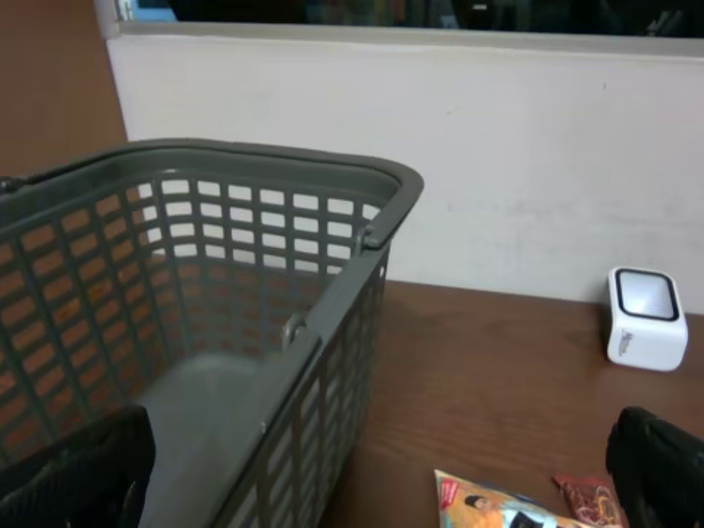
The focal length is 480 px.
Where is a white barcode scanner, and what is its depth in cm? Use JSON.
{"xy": [649, 323], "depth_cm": 59.4}
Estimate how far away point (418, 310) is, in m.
0.730
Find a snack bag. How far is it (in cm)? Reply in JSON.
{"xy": [477, 506], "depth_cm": 36.7}
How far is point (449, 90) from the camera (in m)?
0.647
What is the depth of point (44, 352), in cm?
38.1
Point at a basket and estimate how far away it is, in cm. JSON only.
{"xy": [157, 279], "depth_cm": 50.5}
